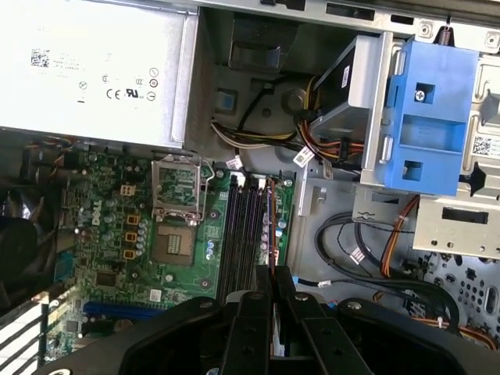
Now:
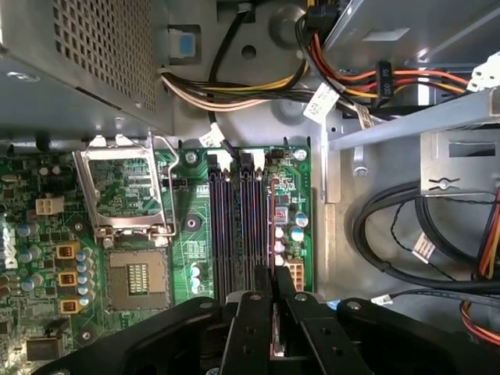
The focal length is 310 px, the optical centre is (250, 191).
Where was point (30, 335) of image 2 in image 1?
[99, 269]
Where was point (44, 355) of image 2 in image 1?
[107, 282]
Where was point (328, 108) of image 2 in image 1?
[308, 159]
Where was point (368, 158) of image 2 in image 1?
[328, 192]
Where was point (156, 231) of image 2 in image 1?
[191, 216]
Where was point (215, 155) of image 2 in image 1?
[236, 176]
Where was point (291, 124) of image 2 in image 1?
[285, 162]
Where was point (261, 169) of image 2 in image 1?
[262, 188]
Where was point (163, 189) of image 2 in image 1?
[200, 191]
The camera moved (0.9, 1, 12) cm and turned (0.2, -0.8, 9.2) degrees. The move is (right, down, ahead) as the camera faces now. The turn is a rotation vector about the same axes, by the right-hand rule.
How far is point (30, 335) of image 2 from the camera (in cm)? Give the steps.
Same point in image 1: (99, 269)
Lens distortion: small
Without the rotation = (99, 269) rotated by (-0.2, 0.8, -9.2) degrees = (119, 292)
Disparity in x = 119 - 30 = 89 px
Pixels from centre = 119 - 250 = -131 px
Depth = (focal length × move right - pixels from centre × move ahead) / disparity = (310 × 0.9 - (-131) × 12) / 89 = (279 - (-1572)) / 89 = 1851 / 89 = 20.8 cm
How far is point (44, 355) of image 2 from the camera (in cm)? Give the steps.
Same point in image 1: (107, 282)
Lens distortion: small
Without the rotation = (107, 282) rotated by (-0.2, 0.8, -9.2) degrees = (128, 304)
Disparity in x = 128 - 44 = 84 px
Pixels from centre = 128 - 250 = -122 px
Depth = (focal length × move right - pixels from centre × move ahead) / disparity = (310 × 0.9 - (-122) × 12) / 84 = (279 - (-1464)) / 84 = 1743 / 84 = 20.8 cm
